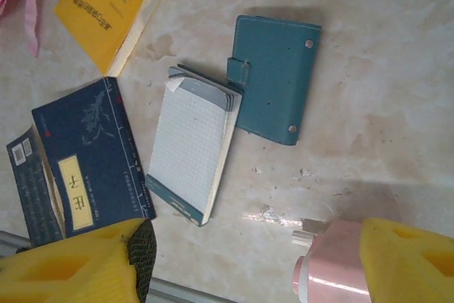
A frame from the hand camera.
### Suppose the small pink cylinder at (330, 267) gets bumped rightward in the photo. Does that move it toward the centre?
No

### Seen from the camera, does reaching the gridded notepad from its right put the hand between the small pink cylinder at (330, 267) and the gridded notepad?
Yes

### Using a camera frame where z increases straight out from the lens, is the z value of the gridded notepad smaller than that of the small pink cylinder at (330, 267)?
No

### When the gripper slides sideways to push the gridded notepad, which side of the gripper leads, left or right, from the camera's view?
Left

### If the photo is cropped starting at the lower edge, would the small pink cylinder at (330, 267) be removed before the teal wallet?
Yes

